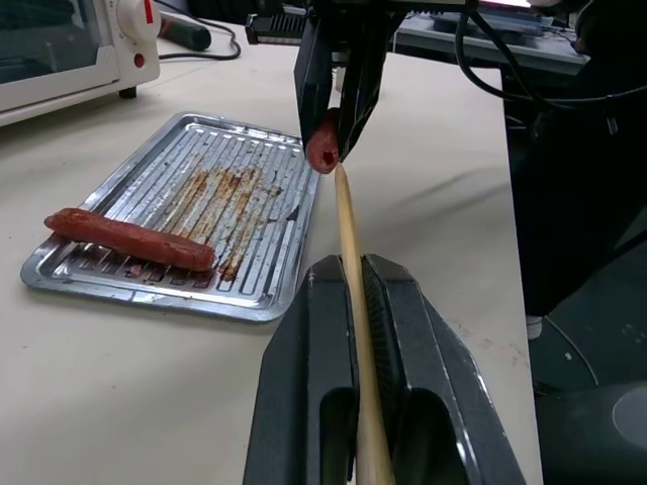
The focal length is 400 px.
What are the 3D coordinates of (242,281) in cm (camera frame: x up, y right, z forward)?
(-2.0, -4.5, 22.4)

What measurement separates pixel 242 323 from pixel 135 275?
0.217ft

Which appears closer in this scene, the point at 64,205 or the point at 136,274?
the point at 136,274

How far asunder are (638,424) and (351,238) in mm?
356

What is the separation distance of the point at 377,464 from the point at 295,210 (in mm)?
228

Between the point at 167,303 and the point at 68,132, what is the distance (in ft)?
0.80

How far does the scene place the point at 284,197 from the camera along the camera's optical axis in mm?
294

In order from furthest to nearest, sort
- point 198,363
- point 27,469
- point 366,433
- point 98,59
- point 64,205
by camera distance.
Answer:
1. point 98,59
2. point 64,205
3. point 198,363
4. point 27,469
5. point 366,433

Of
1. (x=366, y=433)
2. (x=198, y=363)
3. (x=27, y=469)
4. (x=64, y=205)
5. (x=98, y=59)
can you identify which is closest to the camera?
(x=366, y=433)

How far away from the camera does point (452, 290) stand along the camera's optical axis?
0.800 feet

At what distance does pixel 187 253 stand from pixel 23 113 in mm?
201

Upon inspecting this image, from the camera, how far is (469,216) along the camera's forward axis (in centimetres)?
31.5

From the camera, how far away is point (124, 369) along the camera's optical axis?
0.18 m

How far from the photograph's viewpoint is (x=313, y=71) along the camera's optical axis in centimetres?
17.3

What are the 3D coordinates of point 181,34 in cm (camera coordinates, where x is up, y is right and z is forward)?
(32.3, -21.5, 60.3)

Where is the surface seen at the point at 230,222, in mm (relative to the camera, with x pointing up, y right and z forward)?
(15, -60, 263)

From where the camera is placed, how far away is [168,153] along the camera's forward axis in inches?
12.61

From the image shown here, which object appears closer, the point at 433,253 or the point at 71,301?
the point at 71,301

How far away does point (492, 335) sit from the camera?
0.22m

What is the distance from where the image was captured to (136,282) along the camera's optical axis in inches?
8.36

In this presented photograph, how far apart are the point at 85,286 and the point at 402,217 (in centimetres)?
21.1

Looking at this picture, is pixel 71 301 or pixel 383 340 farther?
pixel 71 301

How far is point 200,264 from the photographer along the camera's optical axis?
218mm
